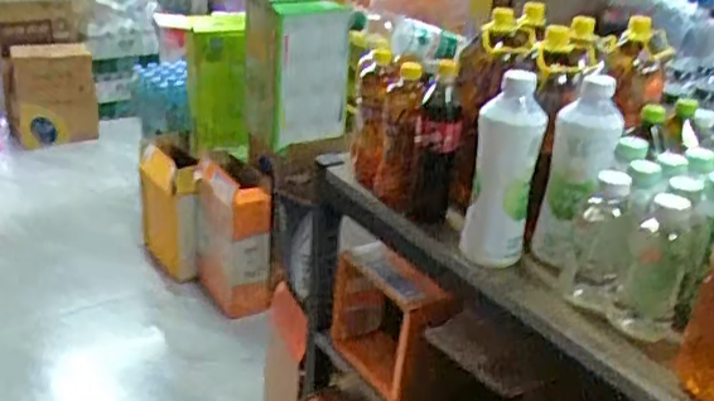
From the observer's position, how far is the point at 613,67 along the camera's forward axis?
3.992 ft

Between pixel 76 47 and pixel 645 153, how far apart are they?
1.764 meters

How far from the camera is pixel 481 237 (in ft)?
3.421

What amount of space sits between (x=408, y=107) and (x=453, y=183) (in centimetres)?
14.7

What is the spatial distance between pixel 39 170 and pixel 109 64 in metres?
0.617

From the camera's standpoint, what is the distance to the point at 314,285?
73.18 inches

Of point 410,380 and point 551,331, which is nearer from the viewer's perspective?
point 551,331

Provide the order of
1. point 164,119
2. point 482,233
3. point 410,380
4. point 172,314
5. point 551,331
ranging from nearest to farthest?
point 551,331
point 482,233
point 410,380
point 172,314
point 164,119

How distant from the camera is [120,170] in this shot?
267.5 cm

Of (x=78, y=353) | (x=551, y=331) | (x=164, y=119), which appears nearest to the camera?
(x=551, y=331)

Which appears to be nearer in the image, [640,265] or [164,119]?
[640,265]

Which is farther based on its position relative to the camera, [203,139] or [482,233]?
[203,139]

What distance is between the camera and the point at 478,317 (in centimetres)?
102.5

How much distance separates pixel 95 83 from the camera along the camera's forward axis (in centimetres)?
248.0

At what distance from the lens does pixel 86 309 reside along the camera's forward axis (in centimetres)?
216.0

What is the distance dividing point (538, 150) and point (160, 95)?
5.276 ft

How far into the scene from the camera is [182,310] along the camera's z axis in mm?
2312

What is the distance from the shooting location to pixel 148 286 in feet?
7.641

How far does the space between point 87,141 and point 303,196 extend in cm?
149.1

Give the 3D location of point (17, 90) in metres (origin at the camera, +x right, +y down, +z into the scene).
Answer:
(-1.115, -0.362, 2.441)

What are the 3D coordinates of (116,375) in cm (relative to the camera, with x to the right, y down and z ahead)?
(-64.9, 47.2, 201.0)

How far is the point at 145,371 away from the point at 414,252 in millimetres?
1272

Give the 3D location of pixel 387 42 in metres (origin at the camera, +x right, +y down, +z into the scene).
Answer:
(0.053, -0.273, 1.283)
